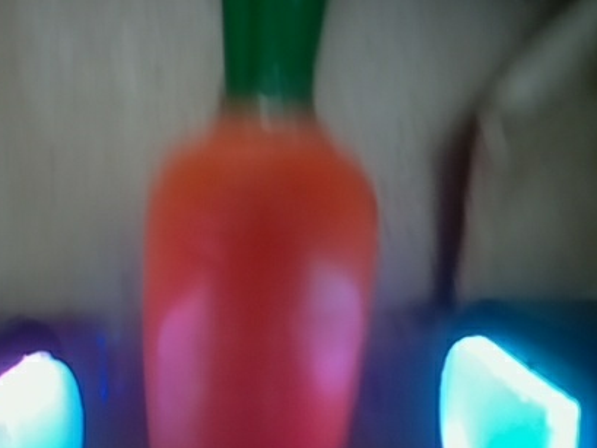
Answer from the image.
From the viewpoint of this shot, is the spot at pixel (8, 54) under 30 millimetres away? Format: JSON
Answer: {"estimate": false}
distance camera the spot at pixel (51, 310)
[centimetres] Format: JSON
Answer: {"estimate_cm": 7}
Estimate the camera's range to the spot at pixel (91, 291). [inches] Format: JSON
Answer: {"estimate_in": 3}
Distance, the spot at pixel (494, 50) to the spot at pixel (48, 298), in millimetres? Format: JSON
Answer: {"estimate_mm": 77}
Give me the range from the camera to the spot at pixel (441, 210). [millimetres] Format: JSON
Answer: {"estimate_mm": 76}
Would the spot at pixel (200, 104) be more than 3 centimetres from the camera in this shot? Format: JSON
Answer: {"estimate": true}
